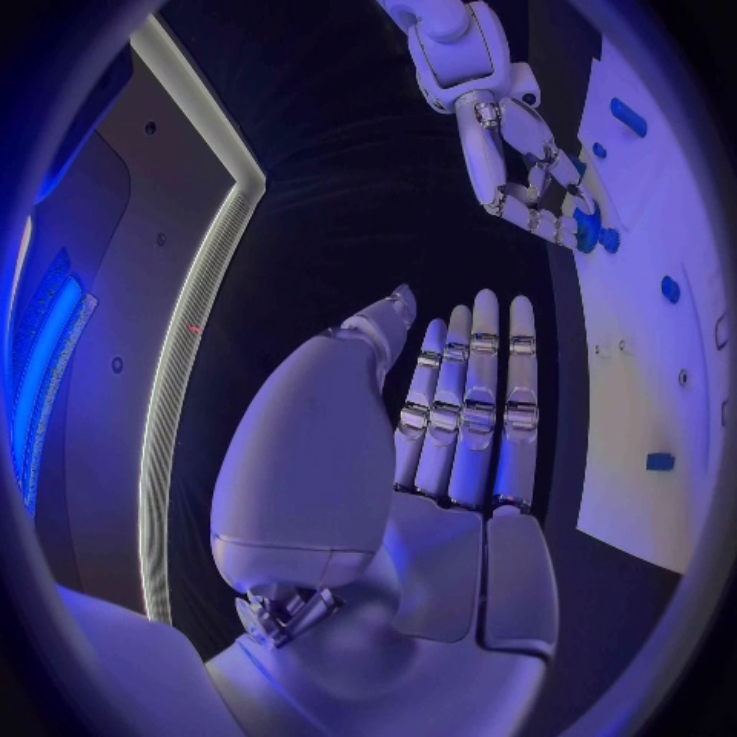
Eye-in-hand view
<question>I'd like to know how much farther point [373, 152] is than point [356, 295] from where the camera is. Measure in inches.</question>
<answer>About 6.1 inches.</answer>
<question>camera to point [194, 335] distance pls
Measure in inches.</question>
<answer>Approximately 39.5 inches.</answer>
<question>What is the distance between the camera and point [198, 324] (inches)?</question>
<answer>40.4 inches, roughly.</answer>
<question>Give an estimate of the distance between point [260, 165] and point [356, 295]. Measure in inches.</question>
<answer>Around 62.3 inches, point to point.</answer>
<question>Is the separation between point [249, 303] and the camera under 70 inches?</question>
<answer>Yes.</answer>
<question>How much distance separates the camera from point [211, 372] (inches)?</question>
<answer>I'd estimate 37.7 inches.</answer>
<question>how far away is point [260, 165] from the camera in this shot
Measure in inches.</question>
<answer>Roughly 52.0 inches from the viewpoint.</answer>
